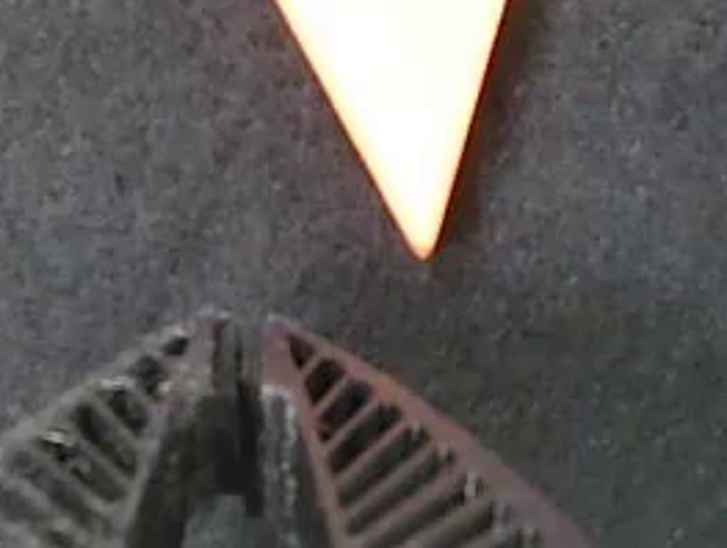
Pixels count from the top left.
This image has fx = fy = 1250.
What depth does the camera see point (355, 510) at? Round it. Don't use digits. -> Ten centimetres.
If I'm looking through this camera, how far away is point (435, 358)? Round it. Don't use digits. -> Fourteen centimetres.
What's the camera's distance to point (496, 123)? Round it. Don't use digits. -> Fourteen centimetres.
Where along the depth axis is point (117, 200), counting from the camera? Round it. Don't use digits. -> Fourteen centimetres.
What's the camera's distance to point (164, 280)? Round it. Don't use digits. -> Fourteen centimetres.
